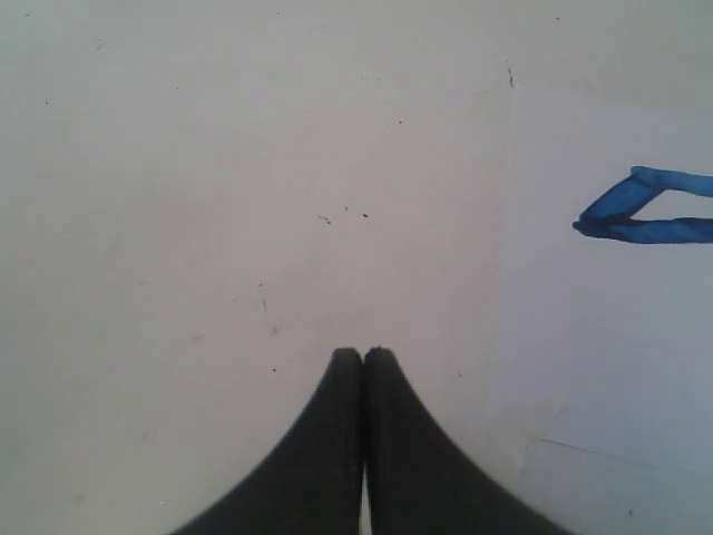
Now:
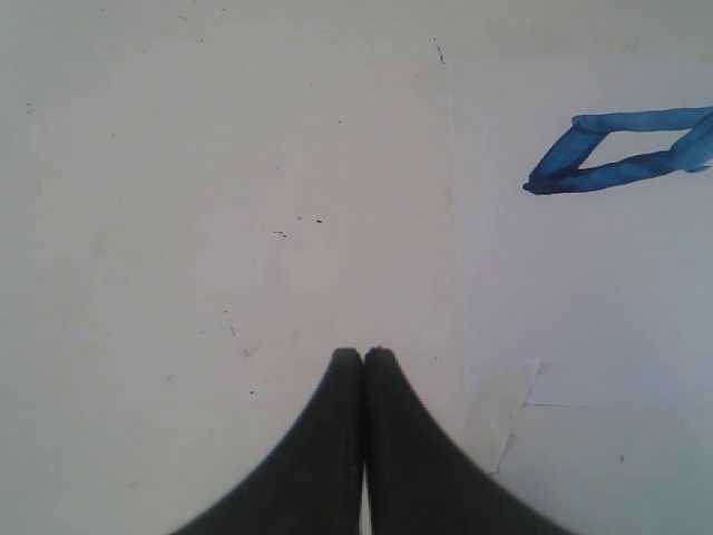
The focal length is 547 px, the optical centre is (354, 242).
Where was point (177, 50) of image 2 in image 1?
[251, 20]
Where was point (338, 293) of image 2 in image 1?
[372, 291]
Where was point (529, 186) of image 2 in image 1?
[578, 225]
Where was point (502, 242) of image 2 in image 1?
[544, 275]
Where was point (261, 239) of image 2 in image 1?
[305, 221]
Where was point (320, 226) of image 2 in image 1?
[364, 221]
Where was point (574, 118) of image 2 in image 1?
[633, 168]
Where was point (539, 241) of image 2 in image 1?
[580, 282]
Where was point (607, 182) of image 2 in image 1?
[657, 237]
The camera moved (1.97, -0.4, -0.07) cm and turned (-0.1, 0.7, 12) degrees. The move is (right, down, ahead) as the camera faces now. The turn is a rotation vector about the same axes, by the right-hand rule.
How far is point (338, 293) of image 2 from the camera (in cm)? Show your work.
Match in image 1: (372, 291)
Lens distortion: small
Corrected for the turn = (372, 291) rotated by (0.1, -0.7, -12) degrees = (375, 286)
Shift in x = 375 - 338 = 37 px
Pixels from centre = 375 - 354 = 21 px
Depth = (focal length × move right - pixels from centre × move ahead) / shift = (547 × 1.97 - 21 × (-0.07)) / 37 = (1077.59 - (-1.47)) / 37 = 1079.06 / 37 = 29.2 cm
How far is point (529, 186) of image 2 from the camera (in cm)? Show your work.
Match in image 1: (578, 225)
Lens distortion: small
Corrected for the turn = (578, 225) rotated by (0.1, -0.7, -12) degrees = (562, 179)
Shift in x = 562 - 529 = 33 px
Pixels from centre = 562 - 354 = 208 px
Depth = (focal length × move right - pixels from centre × move ahead) / shift = (547 × 1.97 - 208 × (-0.07)) / 33 = (1077.59 - (-14.56)) / 33 = 1092.15 / 33 = 33.1 cm
